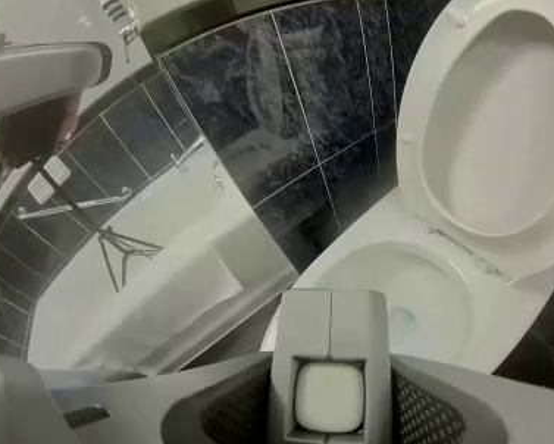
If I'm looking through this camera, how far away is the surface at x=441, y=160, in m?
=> 0.304 meters
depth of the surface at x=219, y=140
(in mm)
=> 484 millimeters
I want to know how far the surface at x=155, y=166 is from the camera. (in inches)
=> 44.1 inches
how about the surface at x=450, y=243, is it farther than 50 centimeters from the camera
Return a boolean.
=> false
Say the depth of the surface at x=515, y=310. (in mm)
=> 217 millimeters
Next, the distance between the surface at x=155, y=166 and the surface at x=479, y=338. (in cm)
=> 138.1 centimeters
